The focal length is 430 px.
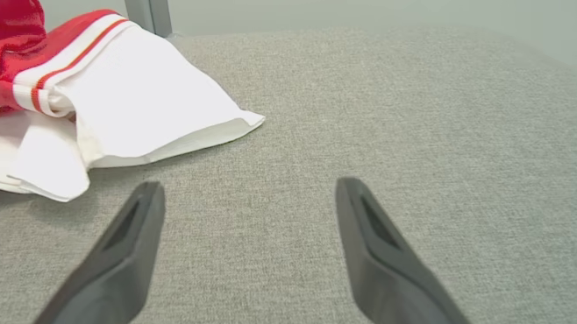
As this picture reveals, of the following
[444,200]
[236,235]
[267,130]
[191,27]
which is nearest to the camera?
[236,235]

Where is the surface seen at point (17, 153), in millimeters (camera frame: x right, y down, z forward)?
(-138, -4, 205)

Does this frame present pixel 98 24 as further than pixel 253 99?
No

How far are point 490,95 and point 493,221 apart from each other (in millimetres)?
131

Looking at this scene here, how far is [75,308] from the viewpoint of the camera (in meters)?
0.065

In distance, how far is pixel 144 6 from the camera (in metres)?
0.663

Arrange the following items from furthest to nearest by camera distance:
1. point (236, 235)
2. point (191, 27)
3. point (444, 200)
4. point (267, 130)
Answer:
1. point (191, 27)
2. point (267, 130)
3. point (444, 200)
4. point (236, 235)

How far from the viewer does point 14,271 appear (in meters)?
0.180

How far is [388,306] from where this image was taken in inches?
3.05

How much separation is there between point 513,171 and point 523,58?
0.545ft

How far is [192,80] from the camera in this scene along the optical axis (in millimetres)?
260

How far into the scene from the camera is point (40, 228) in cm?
19.9

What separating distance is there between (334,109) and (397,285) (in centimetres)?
22.3

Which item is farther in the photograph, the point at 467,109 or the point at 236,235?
the point at 467,109

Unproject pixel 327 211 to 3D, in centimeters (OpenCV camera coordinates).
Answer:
(1.9, 2.5, 22.0)

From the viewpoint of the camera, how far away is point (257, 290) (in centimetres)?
18.4

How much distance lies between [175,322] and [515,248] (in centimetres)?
15.5

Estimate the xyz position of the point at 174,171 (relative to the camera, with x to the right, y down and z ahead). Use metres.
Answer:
(-0.063, 0.005, 0.235)

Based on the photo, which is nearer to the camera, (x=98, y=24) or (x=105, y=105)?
(x=105, y=105)

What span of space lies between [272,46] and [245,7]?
36.0 cm

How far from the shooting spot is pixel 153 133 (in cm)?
22.8

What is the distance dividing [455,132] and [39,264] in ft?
0.798

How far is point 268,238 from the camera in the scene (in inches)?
8.04
